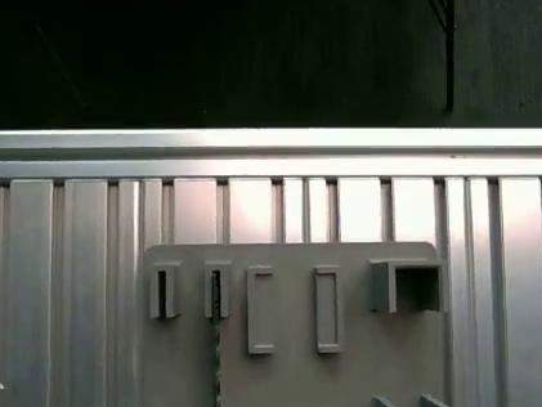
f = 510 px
Between the ram at pixel column 216, row 372 and the point at column 18, row 41, the nearer to the camera turns out to be the ram at pixel column 216, row 372.
Measured from the camera, the closer of the point at column 437, row 45 and the point at column 144, row 348 is the point at column 144, row 348.
The distance between the lens and the point at column 101, row 304 is 35.4 centimetres.
The camera is separated from the point at column 433, row 399 by 33.9 centimetres.
Relative to the point at column 383, row 299, the point at column 495, row 81 is further back by 94.8 centimetres.
